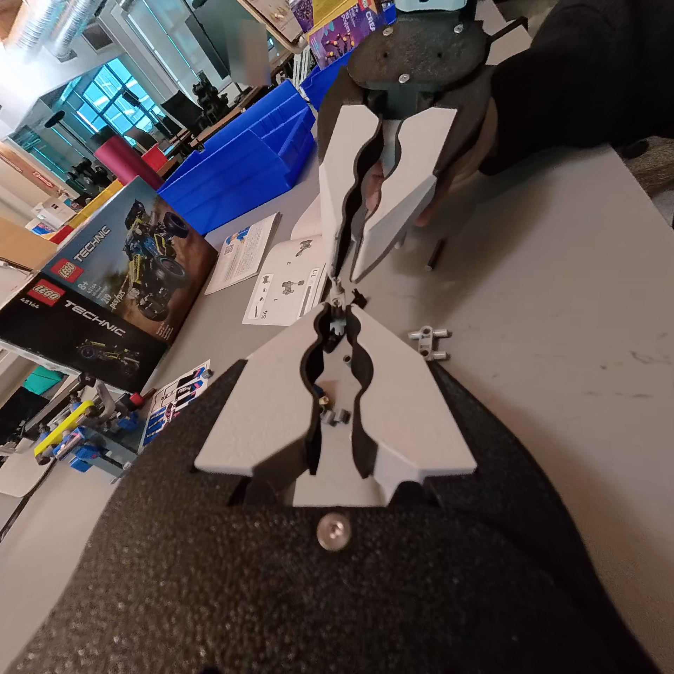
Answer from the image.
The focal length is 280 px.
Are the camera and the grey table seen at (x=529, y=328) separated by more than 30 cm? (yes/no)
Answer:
no
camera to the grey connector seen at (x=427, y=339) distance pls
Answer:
17.7 cm
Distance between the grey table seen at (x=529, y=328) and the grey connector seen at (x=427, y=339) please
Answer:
5.4 cm
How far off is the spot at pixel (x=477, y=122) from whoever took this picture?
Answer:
14.1 cm
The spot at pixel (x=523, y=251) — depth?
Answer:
18.4 cm
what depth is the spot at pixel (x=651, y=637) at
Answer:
8.5 cm
